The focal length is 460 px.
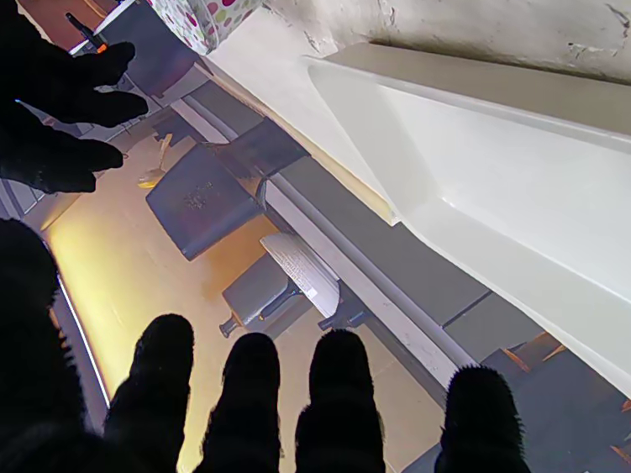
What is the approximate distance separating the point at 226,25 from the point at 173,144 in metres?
0.459

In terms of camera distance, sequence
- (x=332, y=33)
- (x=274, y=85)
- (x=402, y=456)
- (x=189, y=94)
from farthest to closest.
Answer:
(x=189, y=94) > (x=274, y=85) > (x=402, y=456) > (x=332, y=33)

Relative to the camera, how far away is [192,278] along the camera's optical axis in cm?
65.7

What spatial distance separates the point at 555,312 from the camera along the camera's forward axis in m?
0.359

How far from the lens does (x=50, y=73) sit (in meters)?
0.277

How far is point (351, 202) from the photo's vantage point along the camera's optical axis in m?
0.645

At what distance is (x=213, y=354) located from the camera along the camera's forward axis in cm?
59.5

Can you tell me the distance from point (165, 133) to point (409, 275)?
49.6cm

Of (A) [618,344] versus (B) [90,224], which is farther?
(B) [90,224]

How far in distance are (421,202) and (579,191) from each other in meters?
0.164

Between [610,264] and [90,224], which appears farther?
[90,224]

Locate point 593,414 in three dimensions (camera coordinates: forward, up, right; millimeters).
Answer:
(492, -166, 254)

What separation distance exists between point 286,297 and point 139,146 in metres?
0.429

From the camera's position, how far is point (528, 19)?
0.215 m

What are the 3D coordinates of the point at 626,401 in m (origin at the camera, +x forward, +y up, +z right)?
(0.493, -0.152, 0.282)

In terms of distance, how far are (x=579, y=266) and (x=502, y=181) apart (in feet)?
0.246

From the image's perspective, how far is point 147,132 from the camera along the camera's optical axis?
2.675 feet

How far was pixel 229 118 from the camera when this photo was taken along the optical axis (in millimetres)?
774

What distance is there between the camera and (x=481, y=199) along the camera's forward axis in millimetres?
381

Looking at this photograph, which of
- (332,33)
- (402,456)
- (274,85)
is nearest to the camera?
(332,33)

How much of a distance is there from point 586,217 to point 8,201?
986 mm

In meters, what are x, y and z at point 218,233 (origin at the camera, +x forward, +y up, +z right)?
(0.678, 0.005, -0.148)

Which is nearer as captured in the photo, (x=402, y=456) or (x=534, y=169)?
(x=534, y=169)
